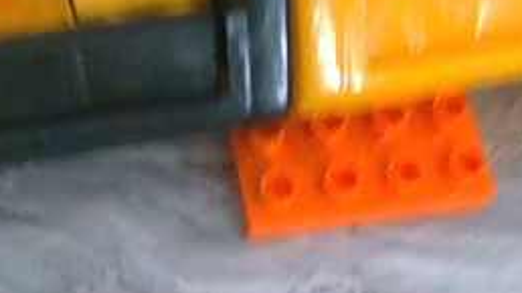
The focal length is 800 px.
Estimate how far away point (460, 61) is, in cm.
18.1
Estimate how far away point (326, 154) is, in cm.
19.7
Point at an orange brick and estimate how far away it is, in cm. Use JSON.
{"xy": [405, 158], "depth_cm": 19.5}
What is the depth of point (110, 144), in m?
0.17
